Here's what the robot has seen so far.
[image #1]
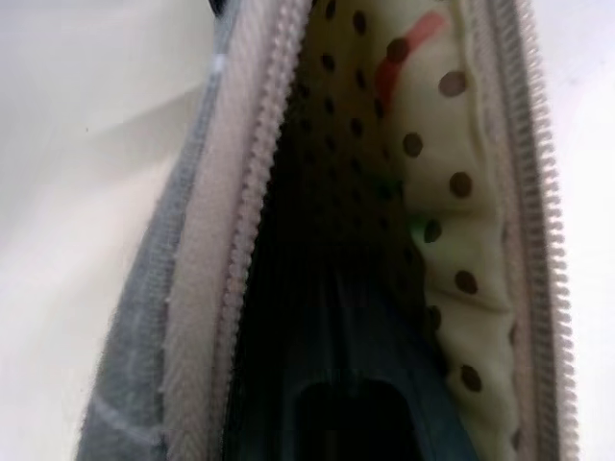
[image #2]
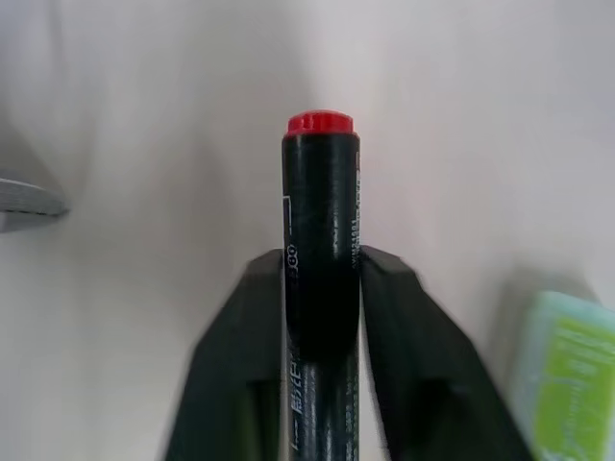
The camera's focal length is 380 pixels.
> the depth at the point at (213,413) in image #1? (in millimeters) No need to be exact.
54 mm, roughly.
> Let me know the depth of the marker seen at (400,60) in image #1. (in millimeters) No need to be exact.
Somewhere near 62 mm.
